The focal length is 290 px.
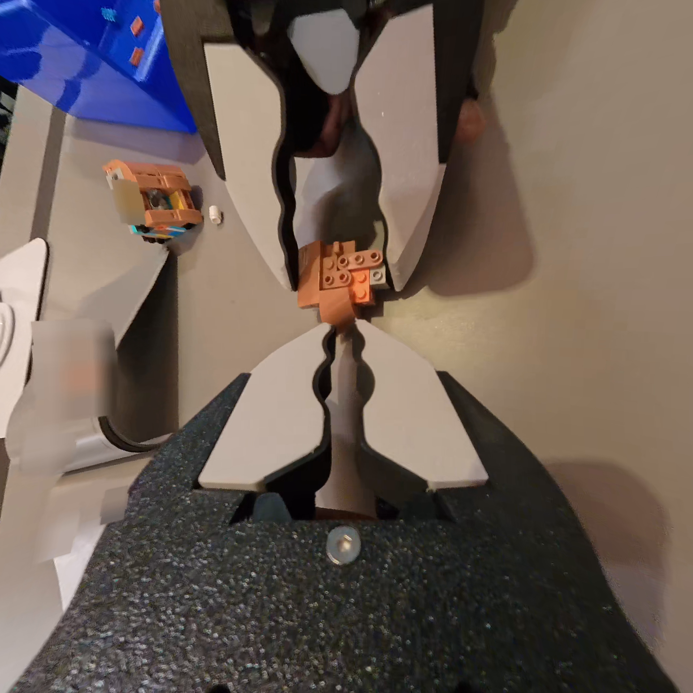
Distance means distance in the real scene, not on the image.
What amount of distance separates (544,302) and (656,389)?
0.048 m

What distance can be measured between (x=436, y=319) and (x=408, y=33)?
10.1 cm

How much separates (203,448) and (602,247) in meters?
0.161

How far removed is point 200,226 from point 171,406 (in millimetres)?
140

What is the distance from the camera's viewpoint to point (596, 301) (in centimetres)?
11.7

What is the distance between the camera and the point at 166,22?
0.096 meters

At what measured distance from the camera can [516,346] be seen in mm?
126

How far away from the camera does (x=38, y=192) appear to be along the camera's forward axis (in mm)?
376

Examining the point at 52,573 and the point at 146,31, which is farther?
the point at 146,31

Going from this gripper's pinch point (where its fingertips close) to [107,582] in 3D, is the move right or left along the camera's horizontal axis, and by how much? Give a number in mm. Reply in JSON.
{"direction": "left", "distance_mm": 39}

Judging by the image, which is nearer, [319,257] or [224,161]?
[224,161]

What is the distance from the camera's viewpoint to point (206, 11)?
0.093m

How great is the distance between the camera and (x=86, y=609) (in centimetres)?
4.6

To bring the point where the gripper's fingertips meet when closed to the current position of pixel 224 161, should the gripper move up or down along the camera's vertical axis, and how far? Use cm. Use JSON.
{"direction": "up", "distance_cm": 6.5}

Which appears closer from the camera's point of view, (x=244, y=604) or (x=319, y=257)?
(x=244, y=604)

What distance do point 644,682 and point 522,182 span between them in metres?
0.161

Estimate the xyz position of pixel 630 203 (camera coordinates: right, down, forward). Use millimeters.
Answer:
(114, -58, 117)

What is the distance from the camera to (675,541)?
3.83 inches

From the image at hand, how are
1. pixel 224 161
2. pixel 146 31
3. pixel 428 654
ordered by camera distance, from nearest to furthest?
1. pixel 428 654
2. pixel 224 161
3. pixel 146 31

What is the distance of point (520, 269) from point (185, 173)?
0.270 meters

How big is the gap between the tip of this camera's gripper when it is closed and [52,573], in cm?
31.9

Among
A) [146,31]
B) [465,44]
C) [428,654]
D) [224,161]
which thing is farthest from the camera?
[146,31]

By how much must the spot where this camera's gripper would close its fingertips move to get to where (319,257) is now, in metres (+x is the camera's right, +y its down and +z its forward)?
(-0.013, -0.035, 0.002)

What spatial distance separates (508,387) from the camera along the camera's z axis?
125 millimetres

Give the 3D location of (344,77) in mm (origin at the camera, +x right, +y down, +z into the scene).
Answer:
(-1, -110, 119)

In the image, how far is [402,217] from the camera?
118mm

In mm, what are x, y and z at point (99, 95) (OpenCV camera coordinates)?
(-211, -215, 249)
